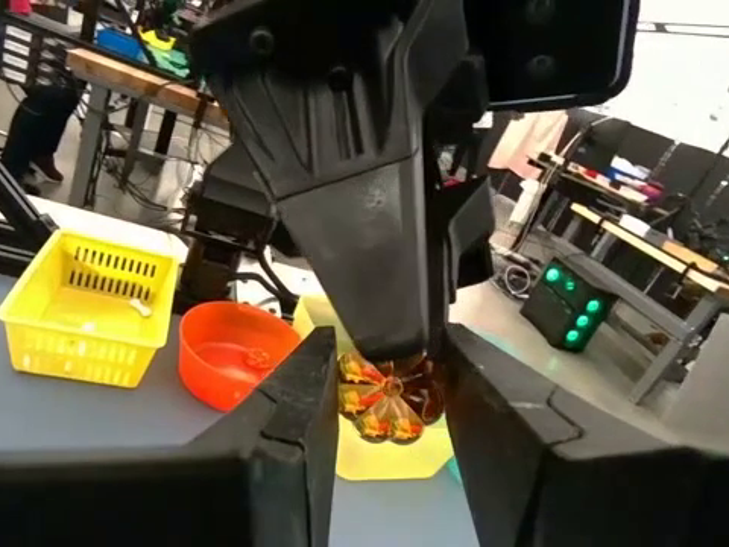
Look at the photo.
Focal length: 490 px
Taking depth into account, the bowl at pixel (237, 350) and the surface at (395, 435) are 405 millimeters apart.
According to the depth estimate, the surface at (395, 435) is 104 millimeters from the camera.
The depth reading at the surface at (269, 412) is 68 millimeters.
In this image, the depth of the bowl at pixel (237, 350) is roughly 484 millimeters.
